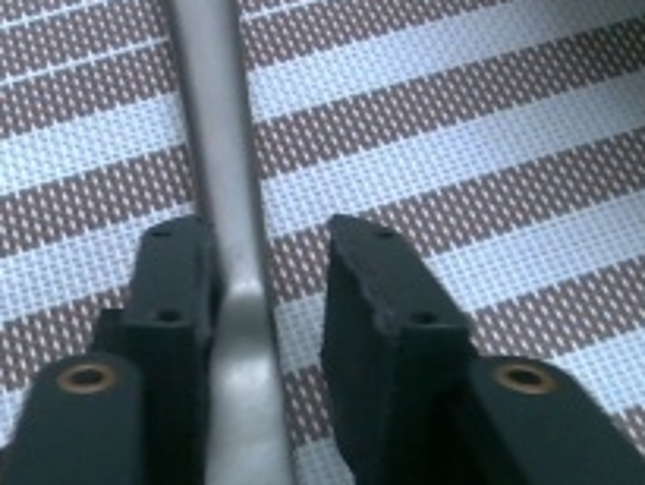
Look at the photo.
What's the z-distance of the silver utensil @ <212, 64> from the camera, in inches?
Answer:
About 4.5 in
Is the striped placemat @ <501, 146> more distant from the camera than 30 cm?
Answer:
No
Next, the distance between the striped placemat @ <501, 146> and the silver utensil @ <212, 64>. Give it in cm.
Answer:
About 5.5 cm
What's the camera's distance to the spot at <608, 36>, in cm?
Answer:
About 14.5 cm
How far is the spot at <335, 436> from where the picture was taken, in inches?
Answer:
About 3.7 in
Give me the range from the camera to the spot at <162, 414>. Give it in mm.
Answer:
About 72 mm
